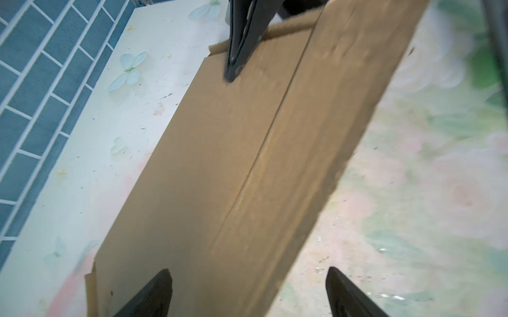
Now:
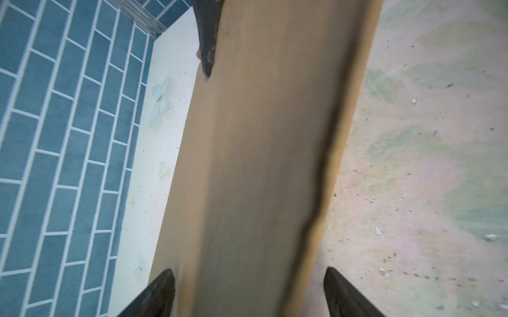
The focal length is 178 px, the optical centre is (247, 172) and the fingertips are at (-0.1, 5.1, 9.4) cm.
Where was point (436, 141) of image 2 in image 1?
[363, 182]
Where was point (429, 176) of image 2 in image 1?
[356, 204]
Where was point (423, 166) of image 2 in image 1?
[354, 197]
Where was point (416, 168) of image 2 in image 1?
[349, 197]
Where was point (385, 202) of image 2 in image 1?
[327, 218]
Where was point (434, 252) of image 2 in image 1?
[351, 258]
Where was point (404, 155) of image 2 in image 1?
[344, 187]
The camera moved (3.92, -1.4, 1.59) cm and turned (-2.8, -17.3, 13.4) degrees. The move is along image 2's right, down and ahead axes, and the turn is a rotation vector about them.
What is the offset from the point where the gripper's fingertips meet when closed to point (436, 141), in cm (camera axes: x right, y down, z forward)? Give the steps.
In image 1: (363, 182)
Lens distortion: small
With the camera's turn undone = (363, 182) rotated by (2.8, 17.3, -13.4) degrees = (460, 132)
Disparity in x = 460 - 436 = 24 px
Pixels from centre = 460 - 247 = 213 px
Depth = (focal length · move right - pixels from centre · move ahead) / disparity = (178 · 3.92 - 213 · 1.59) / 24 = (697.76 - 338.67) / 24 = 359.09 / 24 = 15.0 cm
Right of the camera = (x - centre x) · depth / focal length = (436 - 247) · 15.0 / 178 = 15.9 cm
Down from the camera = (y - centre y) · depth / focal length = (141 - 172) · 15.0 / 178 = -2.6 cm
Offset = (right, down, depth) - fingertips = (15.9, -2.6, 15.0) - (-0.1, 5.1, 9.4) = (16.0, -7.7, 5.6) cm
Between the fingers? no
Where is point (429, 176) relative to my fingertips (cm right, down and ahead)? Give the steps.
In image 1: (356, 204)
Lens distortion: small
With the camera's turn undone = (356, 204) rotated by (2.8, 17.3, -13.4) degrees = (454, 162)
Disparity in x = 454 - 429 = 25 px
Pixels from centre = 454 - 247 = 207 px
Depth = (focal length · move right - pixels from centre · move ahead) / disparity = (178 · 3.92 - 207 · 1.59) / 25 = (697.76 - 329.13) / 25 = 368.63 / 25 = 14.7 cm
Right of the camera = (x - centre x) · depth / focal length = (429 - 247) · 14.7 / 178 = 15.0 cm
Down from the camera = (y - centre y) · depth / focal length = (176 - 172) · 14.7 / 178 = 0.3 cm
Offset = (right, down, depth) - fingertips = (15.0, 0.3, 14.7) - (-0.1, 5.1, 9.4) = (15.1, -4.8, 5.3) cm
Between the fingers? no
